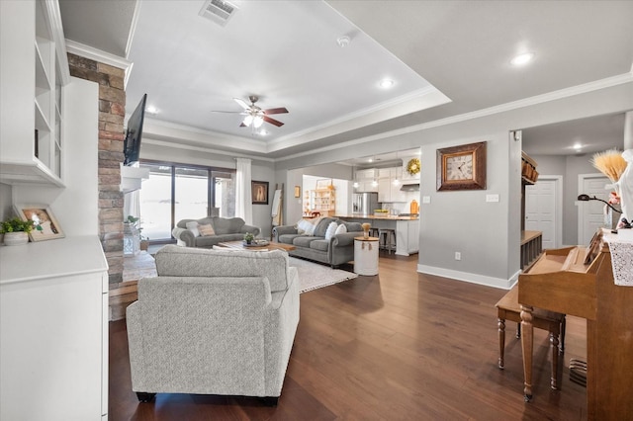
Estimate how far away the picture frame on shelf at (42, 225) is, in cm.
192.5
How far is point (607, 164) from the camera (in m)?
1.81
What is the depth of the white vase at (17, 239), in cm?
162.9
